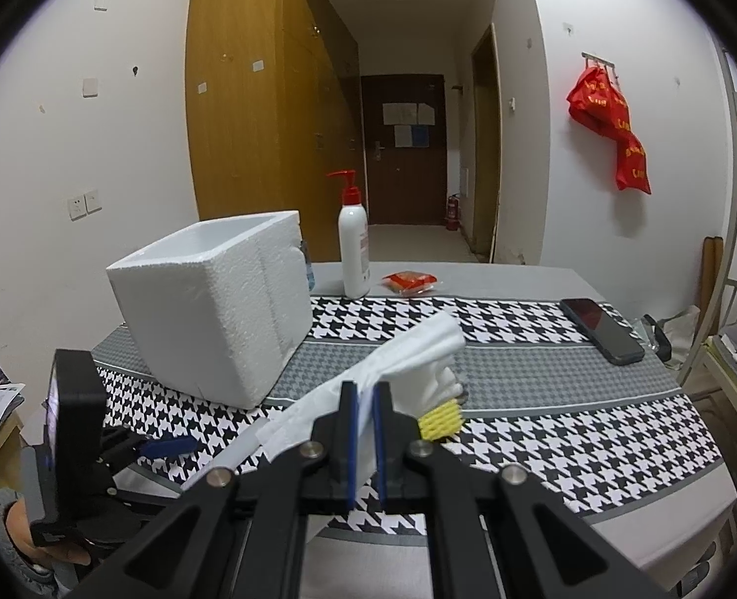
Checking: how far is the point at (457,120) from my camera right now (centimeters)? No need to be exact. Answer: 301 cm
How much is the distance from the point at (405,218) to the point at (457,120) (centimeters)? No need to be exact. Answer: 141 cm
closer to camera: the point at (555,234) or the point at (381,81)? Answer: the point at (555,234)
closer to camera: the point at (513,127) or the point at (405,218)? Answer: the point at (513,127)
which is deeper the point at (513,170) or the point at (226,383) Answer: the point at (513,170)
